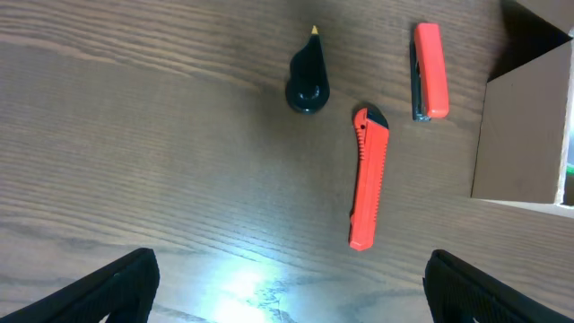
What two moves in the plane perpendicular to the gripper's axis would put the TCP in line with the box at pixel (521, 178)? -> right by 210 mm, down by 56 mm
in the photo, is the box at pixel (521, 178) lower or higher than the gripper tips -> higher
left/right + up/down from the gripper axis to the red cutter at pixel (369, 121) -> right by 85 mm, down by 25 mm
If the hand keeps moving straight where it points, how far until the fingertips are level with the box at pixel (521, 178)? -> 157 mm
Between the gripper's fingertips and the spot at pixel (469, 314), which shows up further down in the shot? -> the spot at pixel (469, 314)
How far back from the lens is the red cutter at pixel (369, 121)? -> 306 mm
